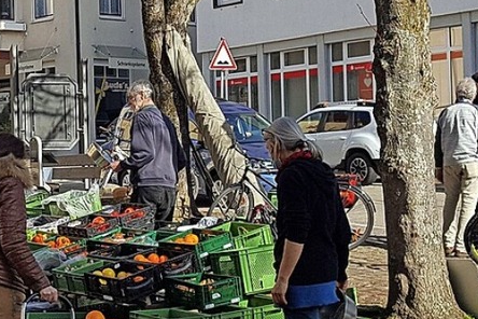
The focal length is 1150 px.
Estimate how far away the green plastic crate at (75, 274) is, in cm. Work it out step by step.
Edges: (51, 275), (104, 263)
Physical size ≈ 39.8 cm
Size in the image = sqrt((104 - 51)^2 + (275 - 263)^2) = 54 px
Depth = focal length * physical size / size in the image = 1150 * 39.8 / 54 = 847.6 cm
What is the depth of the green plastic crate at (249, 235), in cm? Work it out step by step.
Edges: (231, 236), (273, 230)
Physical size ≈ 35.2 cm
Size in the image = sqrt((273 - 231)^2 + (236 - 230)^2) = 42 px
Depth = focal length * physical size / size in the image = 1150 * 35.2 / 42 = 963.8 cm
